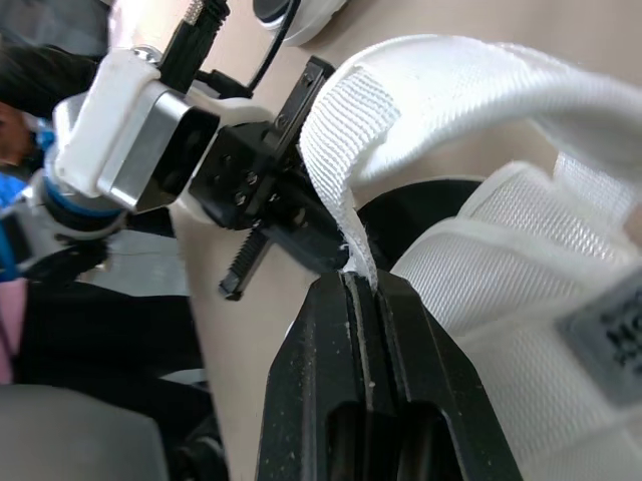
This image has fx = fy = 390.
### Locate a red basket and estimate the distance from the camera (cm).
Red basket not found

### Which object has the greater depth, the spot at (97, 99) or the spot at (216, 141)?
The spot at (216, 141)

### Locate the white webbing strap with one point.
(341, 129)

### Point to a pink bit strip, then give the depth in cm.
Can't see any pink bit strip

